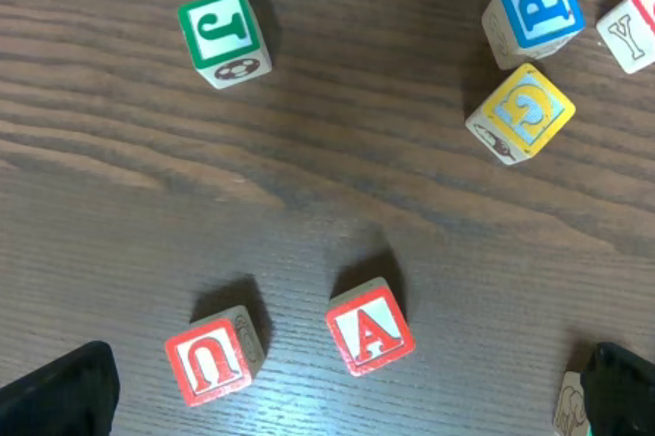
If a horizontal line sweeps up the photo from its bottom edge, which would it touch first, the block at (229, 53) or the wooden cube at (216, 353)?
the wooden cube
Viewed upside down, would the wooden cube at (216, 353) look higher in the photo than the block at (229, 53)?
yes
